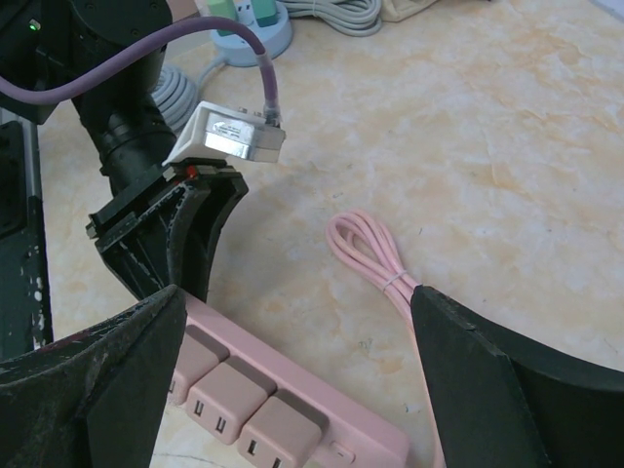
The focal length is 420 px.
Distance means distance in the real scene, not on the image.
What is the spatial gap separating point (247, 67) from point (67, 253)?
1.042ft

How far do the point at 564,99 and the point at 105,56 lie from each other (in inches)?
17.02

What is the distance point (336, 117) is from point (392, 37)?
0.494ft

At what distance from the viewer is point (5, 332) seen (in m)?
0.41

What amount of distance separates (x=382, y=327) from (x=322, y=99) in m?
0.28

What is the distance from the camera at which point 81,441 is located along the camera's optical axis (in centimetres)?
8.0

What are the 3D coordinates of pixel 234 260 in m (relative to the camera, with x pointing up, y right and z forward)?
(-0.026, -0.075, 0.411)

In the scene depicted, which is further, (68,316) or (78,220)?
(78,220)

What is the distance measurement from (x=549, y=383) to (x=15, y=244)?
0.55 meters

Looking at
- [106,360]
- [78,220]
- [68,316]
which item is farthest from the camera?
[78,220]

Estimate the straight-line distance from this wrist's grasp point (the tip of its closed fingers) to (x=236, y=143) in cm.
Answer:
14.7

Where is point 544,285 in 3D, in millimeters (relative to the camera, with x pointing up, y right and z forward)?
(-42, 192, 346)

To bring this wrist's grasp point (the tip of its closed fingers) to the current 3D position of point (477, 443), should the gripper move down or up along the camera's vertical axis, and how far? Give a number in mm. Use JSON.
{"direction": "down", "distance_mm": 26}

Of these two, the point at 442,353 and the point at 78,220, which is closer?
the point at 442,353

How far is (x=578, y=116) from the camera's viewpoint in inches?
16.75

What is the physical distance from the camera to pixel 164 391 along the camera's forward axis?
12.7cm

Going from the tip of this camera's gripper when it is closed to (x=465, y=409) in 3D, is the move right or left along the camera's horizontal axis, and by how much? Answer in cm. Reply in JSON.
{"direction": "right", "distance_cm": 4.1}

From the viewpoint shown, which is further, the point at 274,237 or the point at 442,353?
the point at 274,237

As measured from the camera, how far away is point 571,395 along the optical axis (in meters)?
0.06

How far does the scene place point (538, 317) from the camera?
0.33m

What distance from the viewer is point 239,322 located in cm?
37.7

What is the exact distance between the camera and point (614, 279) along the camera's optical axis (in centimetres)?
33.8

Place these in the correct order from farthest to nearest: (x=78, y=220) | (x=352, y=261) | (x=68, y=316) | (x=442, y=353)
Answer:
(x=78, y=220) > (x=68, y=316) > (x=352, y=261) > (x=442, y=353)

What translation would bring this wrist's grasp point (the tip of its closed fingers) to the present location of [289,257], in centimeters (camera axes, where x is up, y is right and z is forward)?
(-0.1, -1.8, 25.3)

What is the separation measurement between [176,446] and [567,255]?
14.12 inches

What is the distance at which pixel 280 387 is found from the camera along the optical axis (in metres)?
0.28

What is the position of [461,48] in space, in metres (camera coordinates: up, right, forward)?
(0.224, 0.181, 0.507)
